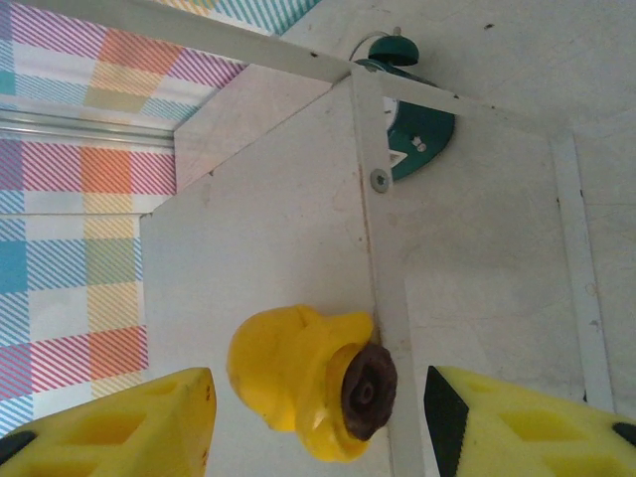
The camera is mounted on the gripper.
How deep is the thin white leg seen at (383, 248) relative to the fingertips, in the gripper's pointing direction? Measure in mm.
Approximately 39 mm.
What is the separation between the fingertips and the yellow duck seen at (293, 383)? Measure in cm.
Looks like 1.8 cm.
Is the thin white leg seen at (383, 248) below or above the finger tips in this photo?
In the photo, the thin white leg seen at (383, 248) is above the finger tips.
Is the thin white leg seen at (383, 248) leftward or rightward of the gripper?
Right, that's it.
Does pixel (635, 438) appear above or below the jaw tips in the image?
Pixel (635, 438) appears below the jaw tips in the image.
